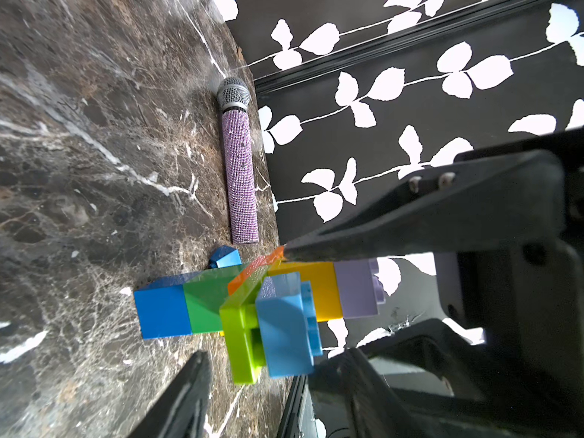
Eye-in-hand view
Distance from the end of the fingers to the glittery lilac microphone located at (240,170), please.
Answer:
About 0.283 meters
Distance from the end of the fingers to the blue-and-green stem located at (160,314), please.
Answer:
About 0.104 meters
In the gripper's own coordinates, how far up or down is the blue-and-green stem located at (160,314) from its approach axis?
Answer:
Down 0.042 meters
